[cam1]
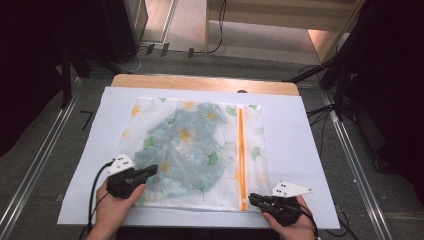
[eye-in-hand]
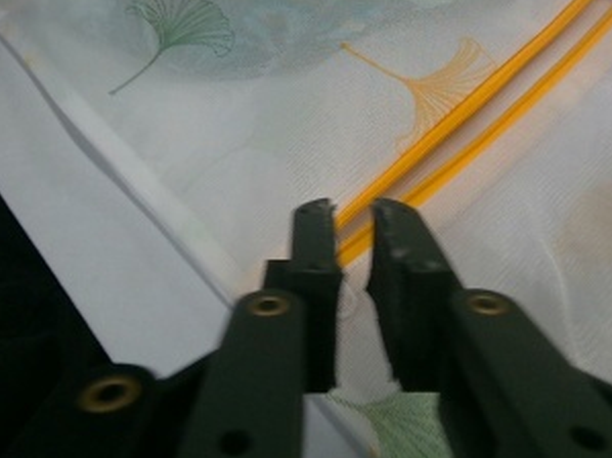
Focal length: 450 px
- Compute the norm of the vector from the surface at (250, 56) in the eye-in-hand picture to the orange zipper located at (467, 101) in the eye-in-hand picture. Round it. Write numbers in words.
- ten centimetres
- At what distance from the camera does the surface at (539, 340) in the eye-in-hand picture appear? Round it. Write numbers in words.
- six centimetres
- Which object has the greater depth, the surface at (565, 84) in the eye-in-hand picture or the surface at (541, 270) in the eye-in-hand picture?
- the surface at (565, 84) in the eye-in-hand picture
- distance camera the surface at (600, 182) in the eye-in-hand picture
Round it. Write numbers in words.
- thirteen centimetres
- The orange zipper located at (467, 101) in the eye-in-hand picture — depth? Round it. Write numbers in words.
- sixteen centimetres
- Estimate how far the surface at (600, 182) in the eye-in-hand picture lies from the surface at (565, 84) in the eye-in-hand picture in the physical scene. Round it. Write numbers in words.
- four centimetres
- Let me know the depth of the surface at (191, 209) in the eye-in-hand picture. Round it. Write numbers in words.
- sixteen centimetres
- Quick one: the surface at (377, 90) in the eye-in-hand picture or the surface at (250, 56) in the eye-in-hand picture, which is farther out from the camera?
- the surface at (250, 56) in the eye-in-hand picture
